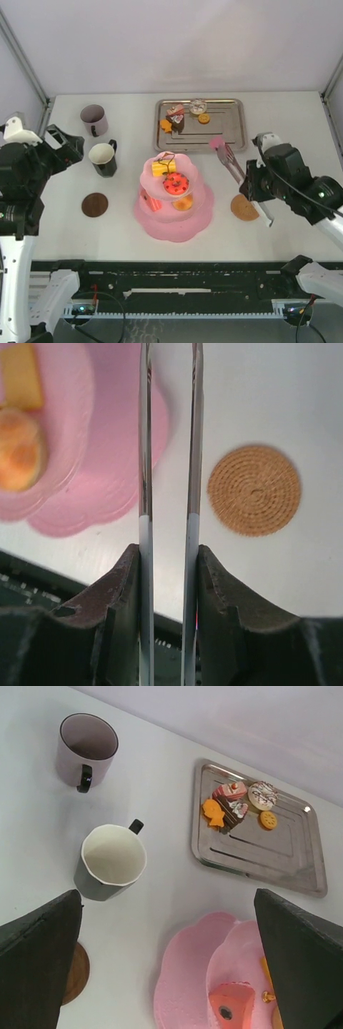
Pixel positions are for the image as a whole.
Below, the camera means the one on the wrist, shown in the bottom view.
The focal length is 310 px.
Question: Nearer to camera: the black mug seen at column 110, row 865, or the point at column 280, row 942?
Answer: The point at column 280, row 942.

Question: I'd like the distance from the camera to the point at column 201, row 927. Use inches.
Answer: 20 in.

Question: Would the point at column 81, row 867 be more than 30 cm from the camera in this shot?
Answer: Yep.

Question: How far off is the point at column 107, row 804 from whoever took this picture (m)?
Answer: 0.54 m.

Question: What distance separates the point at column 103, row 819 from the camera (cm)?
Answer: 52 cm.

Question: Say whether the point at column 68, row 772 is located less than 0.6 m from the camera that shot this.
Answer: Yep.

